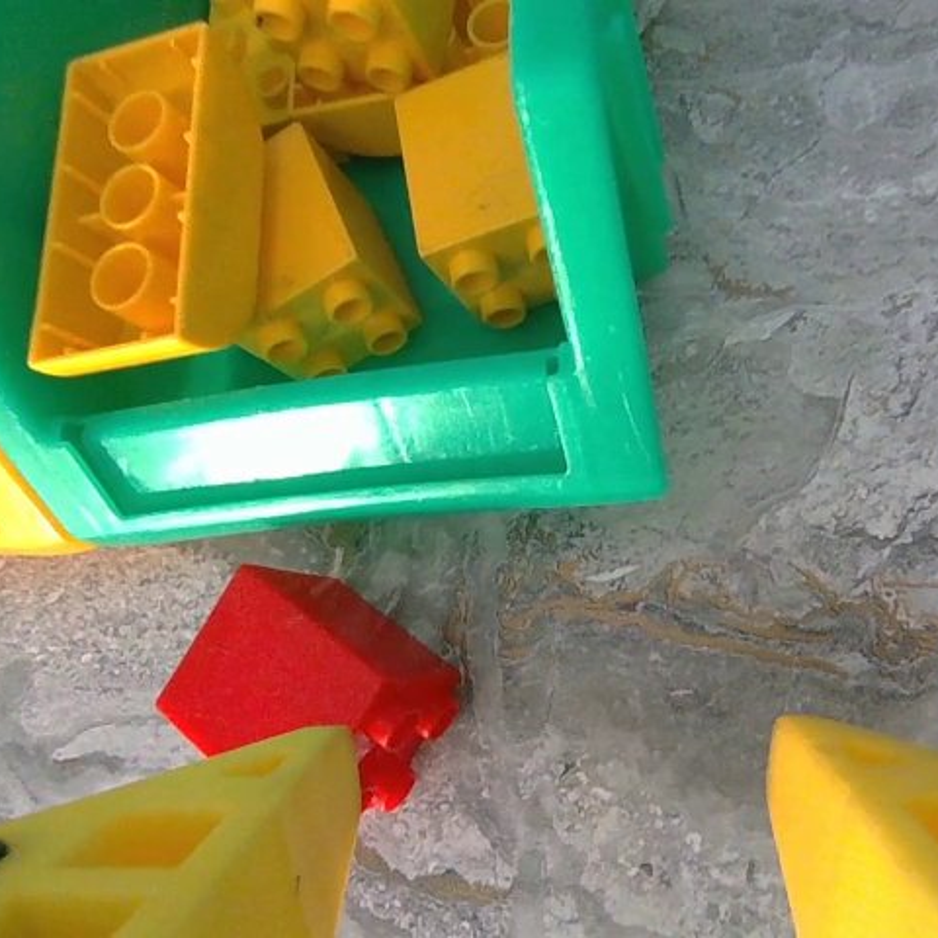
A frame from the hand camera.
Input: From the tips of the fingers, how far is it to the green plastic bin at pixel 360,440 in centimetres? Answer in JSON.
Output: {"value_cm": 6.5}
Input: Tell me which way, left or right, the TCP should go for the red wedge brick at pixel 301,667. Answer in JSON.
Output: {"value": "left"}
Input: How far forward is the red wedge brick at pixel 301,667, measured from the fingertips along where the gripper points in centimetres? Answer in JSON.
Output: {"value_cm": 3.8}
